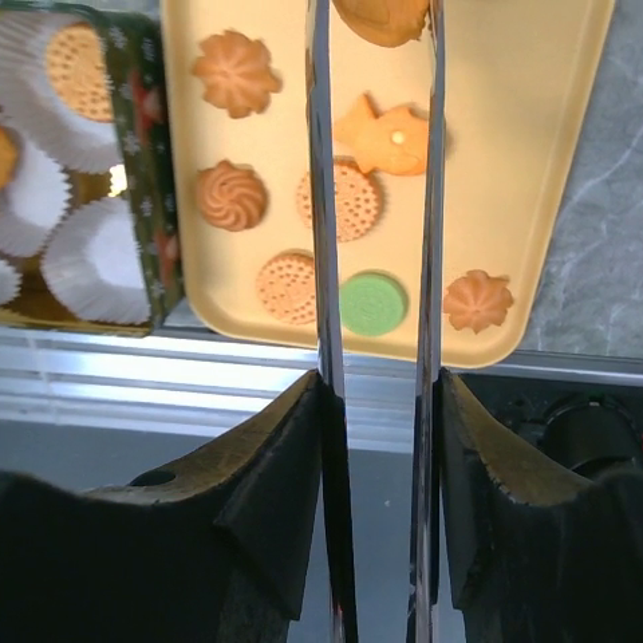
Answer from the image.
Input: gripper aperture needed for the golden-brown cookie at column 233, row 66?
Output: 3.7 cm or so.
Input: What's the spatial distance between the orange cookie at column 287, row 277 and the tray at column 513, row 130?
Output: Estimated: 16.0 cm.
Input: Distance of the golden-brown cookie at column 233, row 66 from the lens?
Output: 27.5 cm from the camera.
